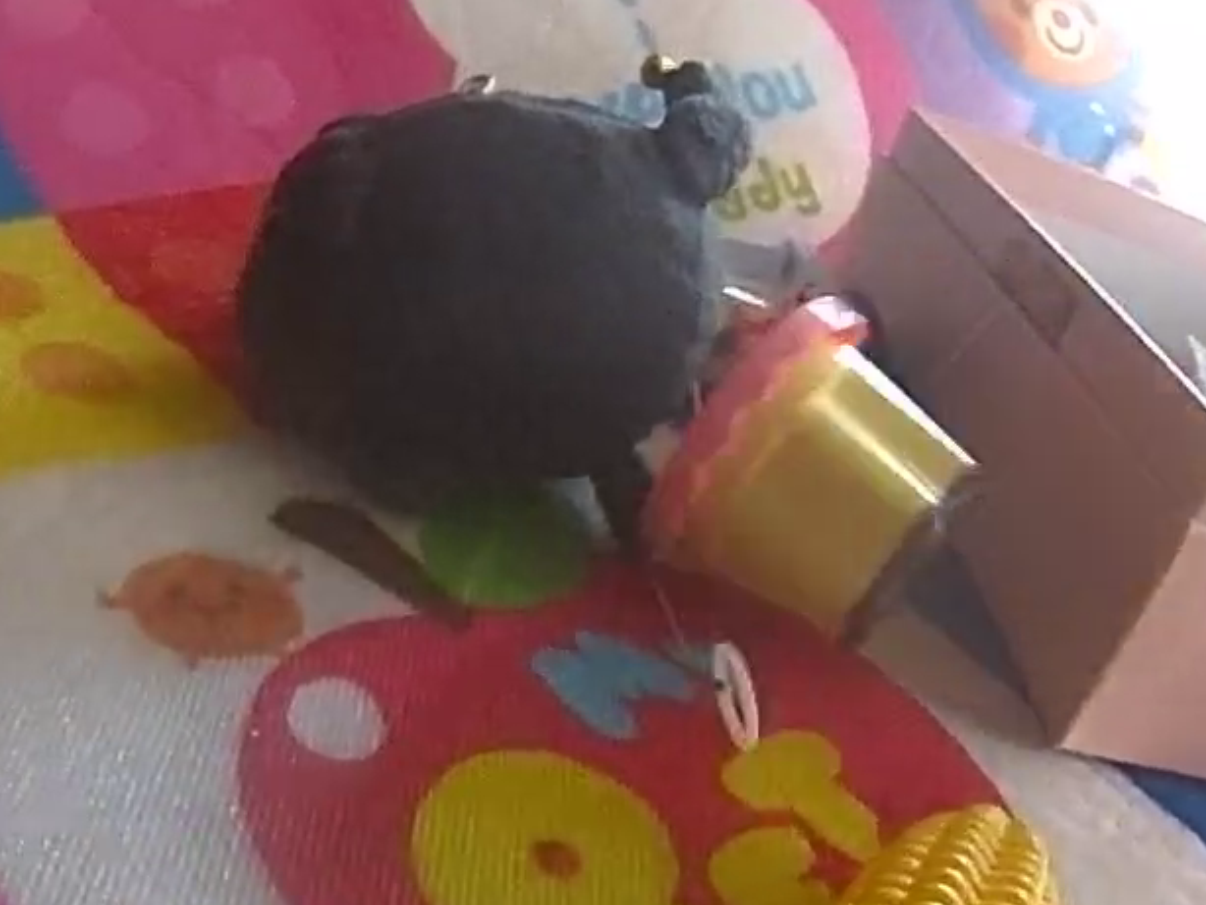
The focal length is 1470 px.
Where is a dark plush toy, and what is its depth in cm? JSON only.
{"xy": [482, 281], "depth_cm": 24.7}
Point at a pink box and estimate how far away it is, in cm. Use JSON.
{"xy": [1203, 599], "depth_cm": 23.2}
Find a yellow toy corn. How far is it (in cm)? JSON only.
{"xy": [963, 874], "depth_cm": 17.3}
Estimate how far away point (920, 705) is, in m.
0.255
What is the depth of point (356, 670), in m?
0.224
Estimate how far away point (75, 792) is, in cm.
18.7
